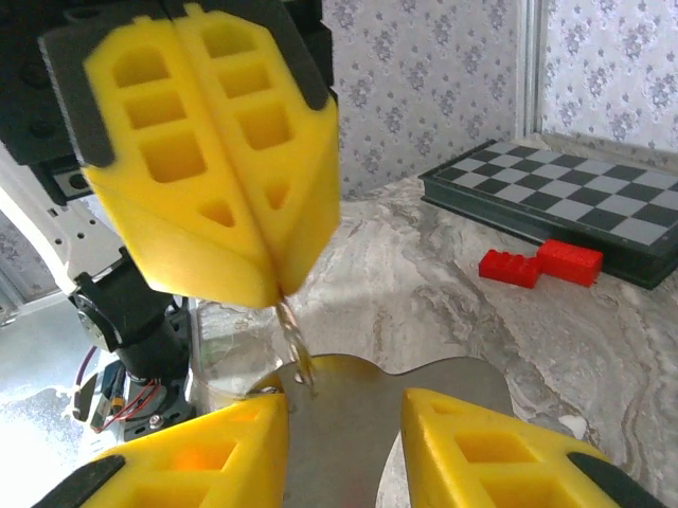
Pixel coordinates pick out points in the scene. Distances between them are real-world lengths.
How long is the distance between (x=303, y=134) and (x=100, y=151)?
0.038 meters

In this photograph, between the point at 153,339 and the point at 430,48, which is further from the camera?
the point at 430,48

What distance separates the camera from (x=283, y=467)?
0.296 feet

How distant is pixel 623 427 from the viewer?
0.319 metres

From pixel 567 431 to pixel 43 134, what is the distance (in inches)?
14.96

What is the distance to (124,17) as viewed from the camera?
0.091m

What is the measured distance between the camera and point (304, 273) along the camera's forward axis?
85mm

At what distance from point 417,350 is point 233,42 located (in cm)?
38.0

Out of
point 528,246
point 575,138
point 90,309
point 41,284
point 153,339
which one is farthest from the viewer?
point 575,138

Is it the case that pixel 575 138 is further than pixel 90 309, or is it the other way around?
pixel 575 138

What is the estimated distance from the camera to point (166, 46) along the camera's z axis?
0.286ft

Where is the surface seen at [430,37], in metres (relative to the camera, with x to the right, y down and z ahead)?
(0.160, -0.386, 0.731)

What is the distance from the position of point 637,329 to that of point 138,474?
0.456 metres

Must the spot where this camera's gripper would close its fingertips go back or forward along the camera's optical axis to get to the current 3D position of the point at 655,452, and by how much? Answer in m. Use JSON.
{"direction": "forward", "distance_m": 0.207}

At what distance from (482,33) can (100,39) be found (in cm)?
82.8

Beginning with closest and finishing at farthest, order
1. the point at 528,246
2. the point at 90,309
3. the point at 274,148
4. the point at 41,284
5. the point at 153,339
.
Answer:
the point at 274,148 → the point at 90,309 → the point at 153,339 → the point at 528,246 → the point at 41,284

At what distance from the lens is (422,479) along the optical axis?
0.074 m

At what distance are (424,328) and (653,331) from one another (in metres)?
0.213

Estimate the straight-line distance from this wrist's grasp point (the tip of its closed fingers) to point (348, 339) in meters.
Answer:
0.375

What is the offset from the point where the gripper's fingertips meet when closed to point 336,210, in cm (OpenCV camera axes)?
(-0.2, -4.6, 0.3)

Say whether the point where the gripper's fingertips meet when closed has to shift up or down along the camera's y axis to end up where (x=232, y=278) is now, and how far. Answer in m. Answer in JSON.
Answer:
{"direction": "up", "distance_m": 0.031}

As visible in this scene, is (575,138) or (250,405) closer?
(250,405)

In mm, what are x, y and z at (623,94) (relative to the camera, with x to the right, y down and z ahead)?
(462, -261, 668)

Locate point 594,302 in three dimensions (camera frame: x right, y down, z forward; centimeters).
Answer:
(26.6, 5.0, 42.9)

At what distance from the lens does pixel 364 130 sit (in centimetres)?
76.8

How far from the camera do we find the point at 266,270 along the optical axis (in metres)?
0.073

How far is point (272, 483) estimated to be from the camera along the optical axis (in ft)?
0.257
